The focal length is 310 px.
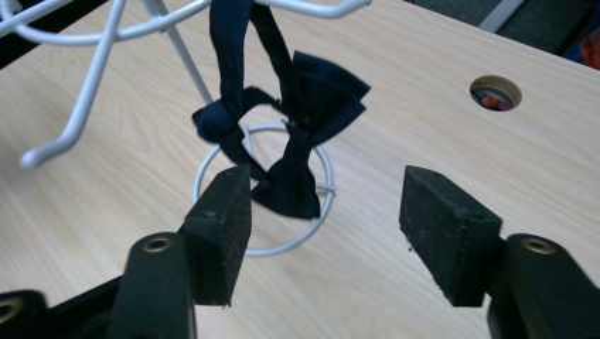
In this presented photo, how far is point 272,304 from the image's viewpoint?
0.247 m

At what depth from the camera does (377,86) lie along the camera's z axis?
0.342m

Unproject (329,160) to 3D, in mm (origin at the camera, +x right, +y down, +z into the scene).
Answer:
(29, -9, 305)

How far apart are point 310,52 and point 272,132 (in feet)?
0.405

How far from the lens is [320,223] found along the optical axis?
27.5 centimetres

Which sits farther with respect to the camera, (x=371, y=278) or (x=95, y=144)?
(x=95, y=144)

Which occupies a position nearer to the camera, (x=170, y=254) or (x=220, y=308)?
(x=170, y=254)

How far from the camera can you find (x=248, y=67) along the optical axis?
38.1 centimetres

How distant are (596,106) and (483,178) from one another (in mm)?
143

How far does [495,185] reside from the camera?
27.4 centimetres

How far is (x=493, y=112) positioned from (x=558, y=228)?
0.123 meters

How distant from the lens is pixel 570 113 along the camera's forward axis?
299 millimetres

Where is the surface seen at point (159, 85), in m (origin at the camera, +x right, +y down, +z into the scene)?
(-0.174, -0.104, 0.380)

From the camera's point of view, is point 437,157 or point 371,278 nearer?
point 371,278

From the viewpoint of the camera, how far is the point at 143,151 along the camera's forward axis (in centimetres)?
33.5

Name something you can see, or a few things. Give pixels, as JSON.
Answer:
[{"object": "ribbon", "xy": [283, 112]}]

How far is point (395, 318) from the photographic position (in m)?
0.233

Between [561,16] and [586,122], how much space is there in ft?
4.120
